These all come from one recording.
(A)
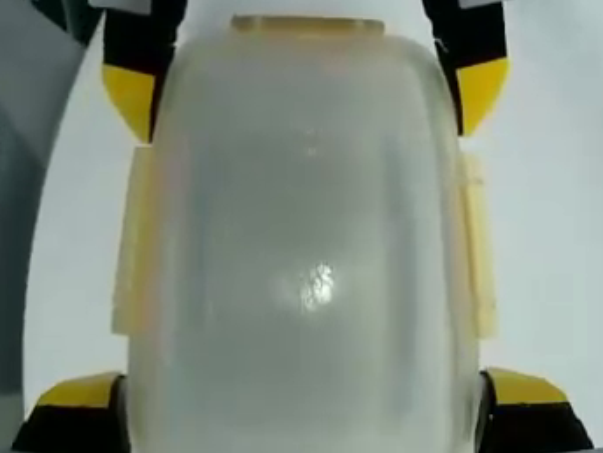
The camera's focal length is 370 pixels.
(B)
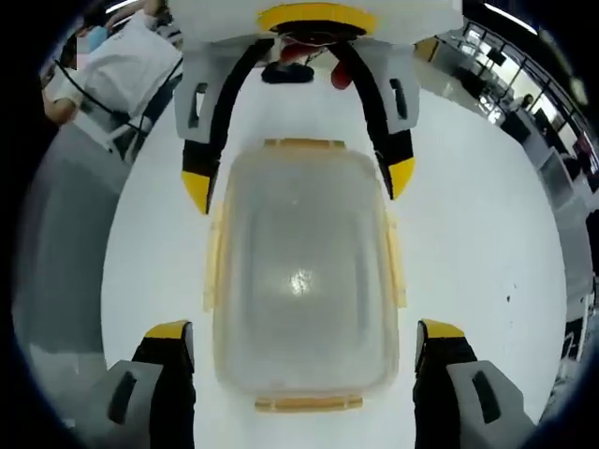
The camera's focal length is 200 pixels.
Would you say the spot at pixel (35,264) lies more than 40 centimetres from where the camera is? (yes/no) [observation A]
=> No.
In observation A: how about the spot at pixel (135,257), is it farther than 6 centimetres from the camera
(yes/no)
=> Yes.
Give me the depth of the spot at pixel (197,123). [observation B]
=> Depth: 8.6 centimetres.
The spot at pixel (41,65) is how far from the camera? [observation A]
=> I'd estimate 19.5 centimetres.
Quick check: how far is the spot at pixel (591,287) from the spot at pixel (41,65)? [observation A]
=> Looks like 39.4 centimetres.
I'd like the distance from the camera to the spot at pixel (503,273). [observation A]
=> About 18.1 centimetres.
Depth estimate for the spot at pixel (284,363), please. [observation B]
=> Close to 14.7 centimetres.
